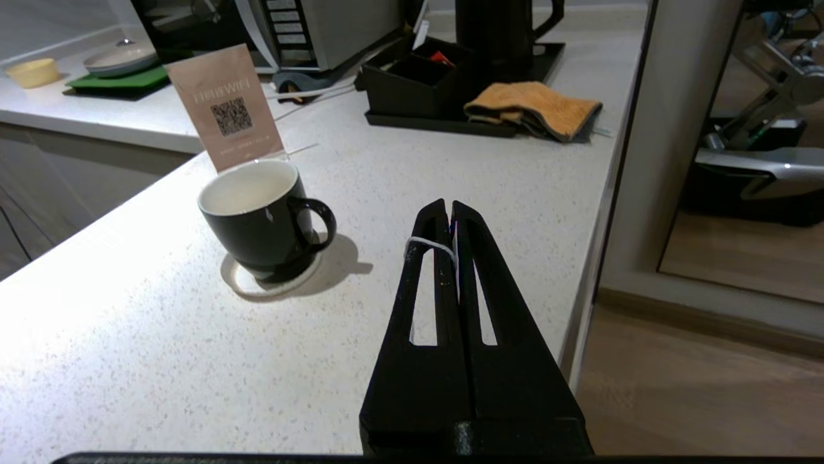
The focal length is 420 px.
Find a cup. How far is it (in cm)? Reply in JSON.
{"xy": [259, 237], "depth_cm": 36.6}
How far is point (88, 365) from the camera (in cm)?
36.8
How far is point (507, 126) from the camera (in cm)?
56.4
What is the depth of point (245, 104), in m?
0.561
